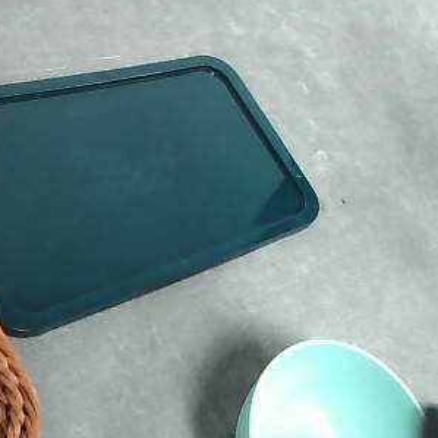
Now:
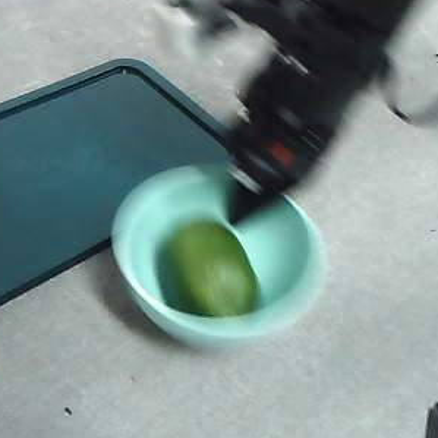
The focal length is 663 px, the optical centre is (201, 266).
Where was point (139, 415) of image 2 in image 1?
out of view
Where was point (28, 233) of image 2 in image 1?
[82, 251]
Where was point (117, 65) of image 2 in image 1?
[204, 63]
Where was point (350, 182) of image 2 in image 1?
[409, 270]
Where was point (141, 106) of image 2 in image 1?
[221, 121]
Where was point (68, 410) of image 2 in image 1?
out of view
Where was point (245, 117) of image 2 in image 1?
moved
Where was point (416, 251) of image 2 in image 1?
out of view
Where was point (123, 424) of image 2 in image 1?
out of view
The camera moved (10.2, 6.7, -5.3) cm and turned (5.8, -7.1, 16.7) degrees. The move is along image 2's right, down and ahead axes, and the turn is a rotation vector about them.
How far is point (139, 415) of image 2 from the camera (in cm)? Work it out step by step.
In image 1: out of view, so can't triangulate
Depth by eye ≈ 38.7 cm
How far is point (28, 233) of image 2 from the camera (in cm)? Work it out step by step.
In image 1: (82, 251)
Lens distortion: small
With the camera's turn undone = (82, 251) rotated by (-5.8, 7.1, -16.7) degrees = (174, 340)
Shift in x = 174 - 28 = 146 px
Pixels from centre = 174 - 201 = -27 px
Depth = (focal length · move right - pixels from centre · move ahead) / shift = (663 · 10.2 - (-27) · (-5.3)) / 146 = (6762.6 - 143.1) / 146 = 6619.5 / 146 = 45.3 cm
